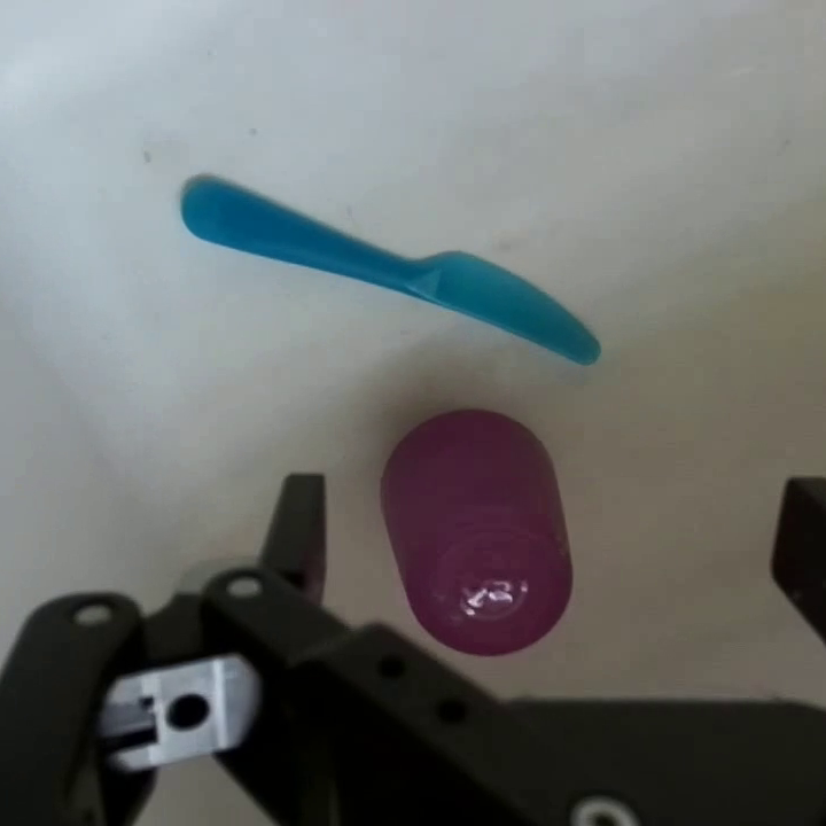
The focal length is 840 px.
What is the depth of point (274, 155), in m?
0.33
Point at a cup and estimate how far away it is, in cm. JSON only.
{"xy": [477, 532], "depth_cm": 29.1}
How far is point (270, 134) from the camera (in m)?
0.32
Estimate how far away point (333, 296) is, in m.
0.34
